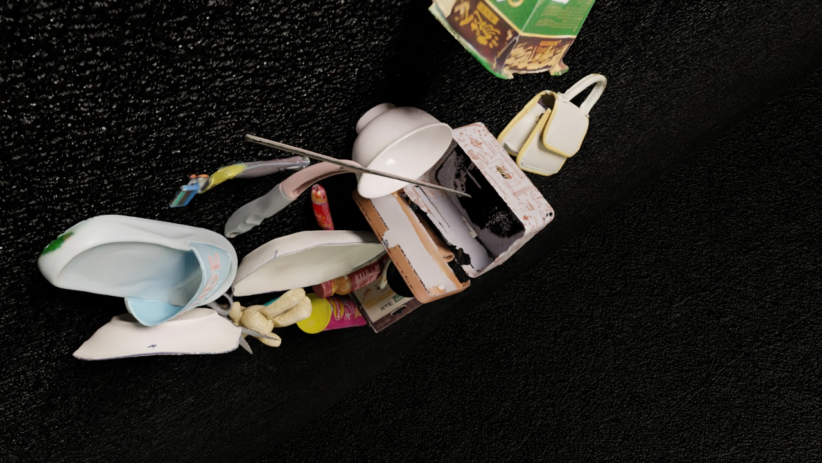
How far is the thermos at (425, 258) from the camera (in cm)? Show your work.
Opposite edges: (398, 219), (446, 296)
Actual size across the line of sight ≈ 15.6 cm
Size in the image = √((446 − 398)² + (296 − 219)²) = 91 px
Focal length ≈ 590 px
Depth = focal length × actual size ÷ size in the image = 590 × 15.6 ÷ 91 = 101.1 cm
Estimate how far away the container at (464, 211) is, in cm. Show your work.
Opposite edges: (430, 193), (506, 236)
Actual size across the line of sight ≈ 14.9 cm
Size in the image = √((506 − 430)² + (236 − 193)²) = 87 px
Depth = focal length × actual size ÷ size in the image = 590 × 14.9 ÷ 87 = 101.0 cm
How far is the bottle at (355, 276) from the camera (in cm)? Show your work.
Opposite edges: (313, 290), (387, 259)
Actual size across the line of sight ≈ 13.6 cm
Size in the image = √((387 − 313)² + (290 − 259)²) = 80 px
Depth = focal length × actual size ÷ size in the image = 590 × 13.6 ÷ 80 = 100.3 cm
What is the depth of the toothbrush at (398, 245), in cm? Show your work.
Opposite edges: (392, 193), (409, 297)
Actual size across the line of sight ≈ 16.9 cm
Size in the image = √((409 − 392)² + (297 − 193)²) = 105 px
Depth = focal length × actual size ÷ size in the image = 590 × 16.9 ÷ 105 = 95.0 cm
